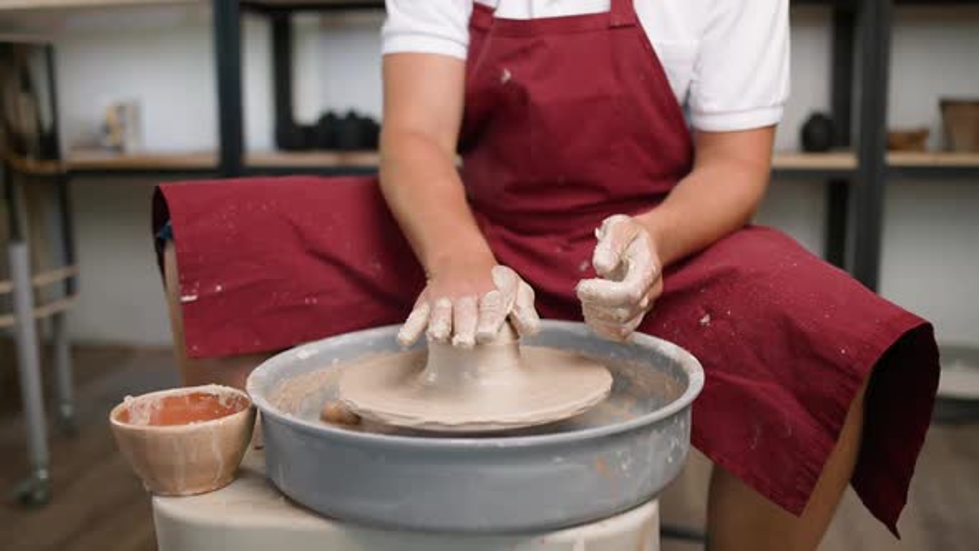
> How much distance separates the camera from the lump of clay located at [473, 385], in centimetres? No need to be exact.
Its depth is about 154 cm.
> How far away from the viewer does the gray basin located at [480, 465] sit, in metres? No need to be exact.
It's about 1.32 m away.
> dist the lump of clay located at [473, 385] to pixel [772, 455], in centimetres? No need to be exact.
Just about 34 cm.
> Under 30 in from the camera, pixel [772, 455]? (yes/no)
no
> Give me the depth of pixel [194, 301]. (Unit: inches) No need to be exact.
70 in, roughly.
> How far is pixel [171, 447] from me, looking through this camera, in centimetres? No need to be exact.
Pixel [171, 447] sits about 143 cm away.
